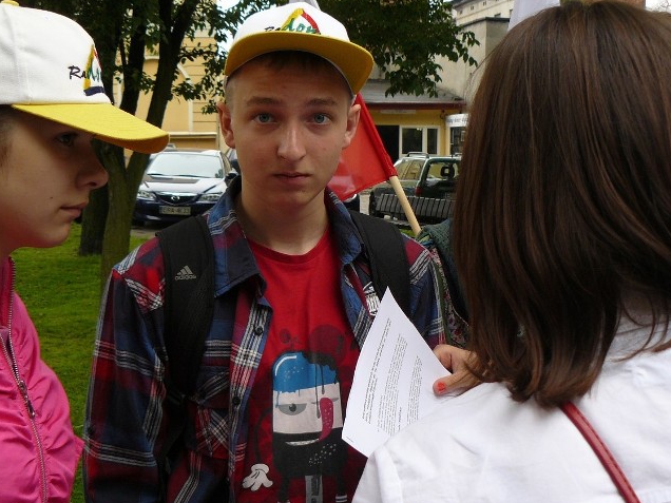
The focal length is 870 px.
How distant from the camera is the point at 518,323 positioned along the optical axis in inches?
43.5

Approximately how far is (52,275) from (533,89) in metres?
10.9

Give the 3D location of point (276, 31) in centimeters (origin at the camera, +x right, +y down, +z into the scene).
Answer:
(-14, -51, 202)

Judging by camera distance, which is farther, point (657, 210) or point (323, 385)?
point (323, 385)

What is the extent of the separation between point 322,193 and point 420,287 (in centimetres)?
35

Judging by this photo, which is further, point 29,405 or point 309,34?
point 309,34

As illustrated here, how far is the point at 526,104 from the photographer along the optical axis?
1071mm

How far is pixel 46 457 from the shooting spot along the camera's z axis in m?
1.61

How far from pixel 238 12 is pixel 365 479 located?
957cm

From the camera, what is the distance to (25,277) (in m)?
11.0

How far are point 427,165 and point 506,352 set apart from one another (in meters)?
18.8

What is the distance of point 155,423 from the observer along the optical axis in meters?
1.91

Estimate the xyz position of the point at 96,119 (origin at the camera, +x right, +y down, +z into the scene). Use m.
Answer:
(-0.46, -0.25, 1.68)

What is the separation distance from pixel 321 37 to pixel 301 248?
1.65 ft

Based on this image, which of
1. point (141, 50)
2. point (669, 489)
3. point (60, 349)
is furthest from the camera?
point (141, 50)

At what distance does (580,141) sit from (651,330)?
24 centimetres

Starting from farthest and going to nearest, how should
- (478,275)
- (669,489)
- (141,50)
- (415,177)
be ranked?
(415,177), (141,50), (478,275), (669,489)

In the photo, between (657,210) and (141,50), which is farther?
(141,50)

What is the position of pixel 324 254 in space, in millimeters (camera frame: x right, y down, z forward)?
(-27, 8, 2129)

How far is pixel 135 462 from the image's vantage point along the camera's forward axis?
189 cm

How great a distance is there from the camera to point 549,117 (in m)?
1.05

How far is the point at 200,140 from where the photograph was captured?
35478 mm

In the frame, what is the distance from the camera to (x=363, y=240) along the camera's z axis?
215 centimetres
